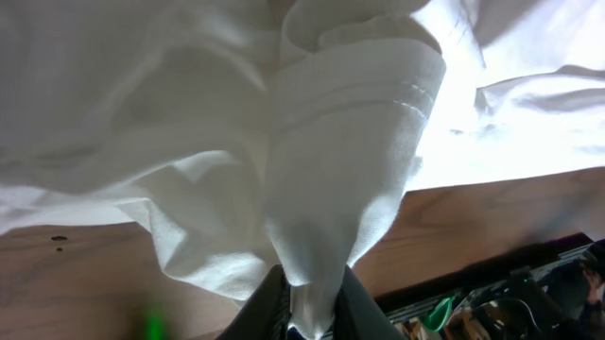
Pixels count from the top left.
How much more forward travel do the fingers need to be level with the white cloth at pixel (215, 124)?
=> Roughly 2.8 in.
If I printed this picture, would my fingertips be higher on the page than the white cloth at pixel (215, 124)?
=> No.
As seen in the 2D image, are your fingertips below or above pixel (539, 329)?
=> Above.
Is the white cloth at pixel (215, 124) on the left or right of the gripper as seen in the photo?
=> Left.
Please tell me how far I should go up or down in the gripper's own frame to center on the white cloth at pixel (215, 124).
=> 1.1 in up.
